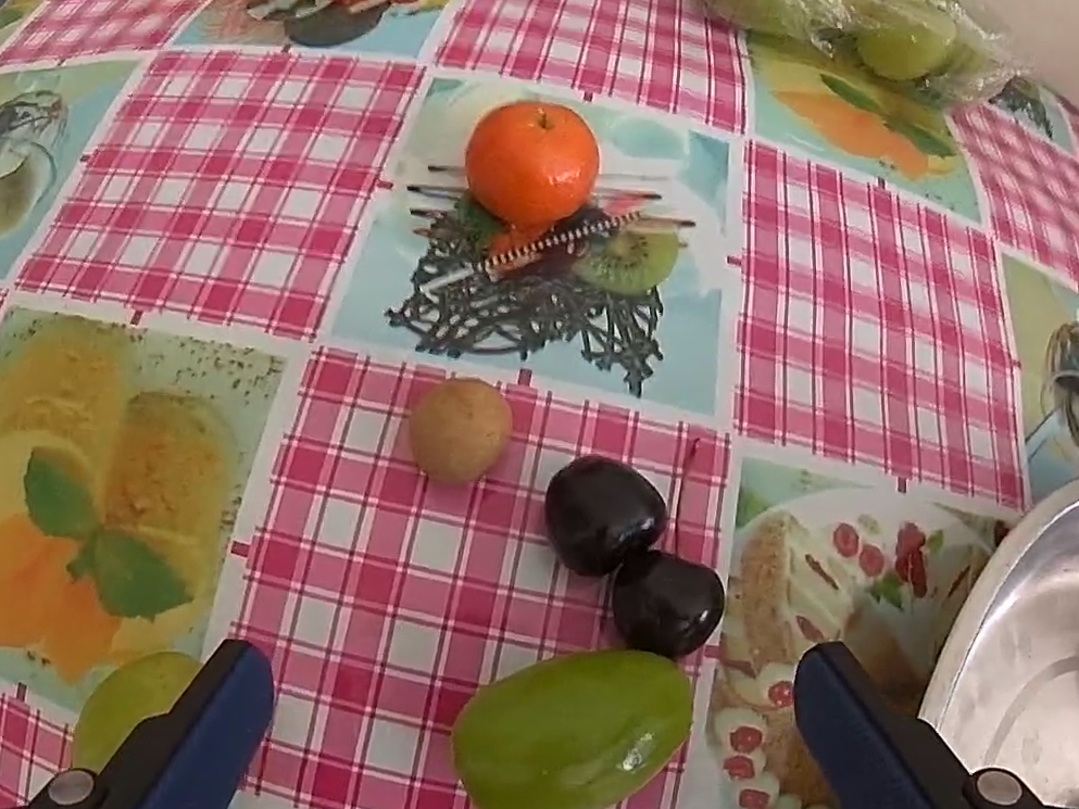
Q1. Which is wider when you consider the real objects, the small orange fruit located at 529,154 or the dark cherry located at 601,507?
A1. small orange fruit

Q2. Which direction, right or left, gets the dark cherry over to the round green fruit located at 142,690?
A2. left

Q3. Within the camera frame, is the green mango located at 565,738 situated up or down from the small orange fruit located at 529,154?
A3. down

Q4. Moving the round green fruit located at 142,690 toward the small orange fruit located at 529,154: is that a move to the left or to the right in this view?
A4. right

Q5. Destination is the small orange fruit located at 529,154. Moving the round green fruit located at 142,690 there: closer to the camera or farther from the camera?
A5. farther

